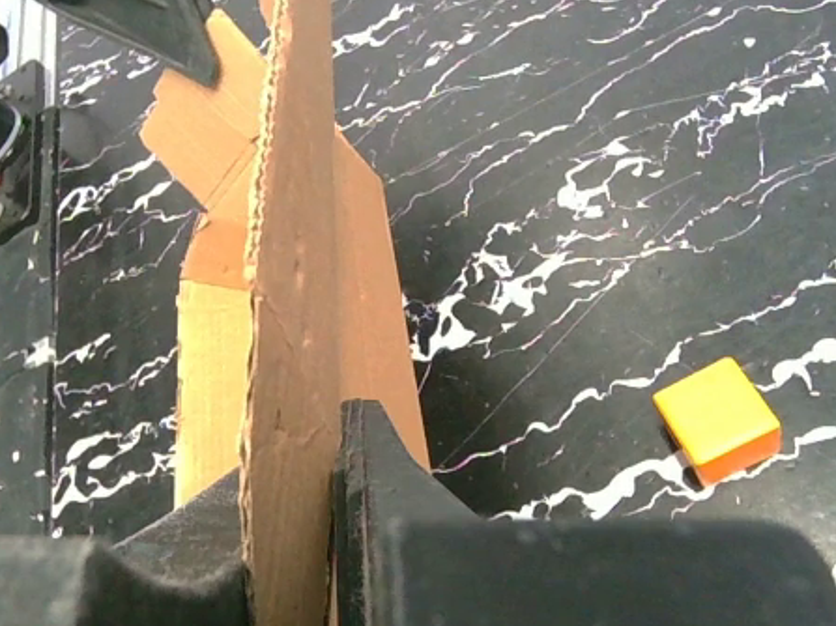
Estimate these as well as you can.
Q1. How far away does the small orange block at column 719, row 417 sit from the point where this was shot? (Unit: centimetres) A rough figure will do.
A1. 24 centimetres

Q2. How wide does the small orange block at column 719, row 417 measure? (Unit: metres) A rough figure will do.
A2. 0.03 metres

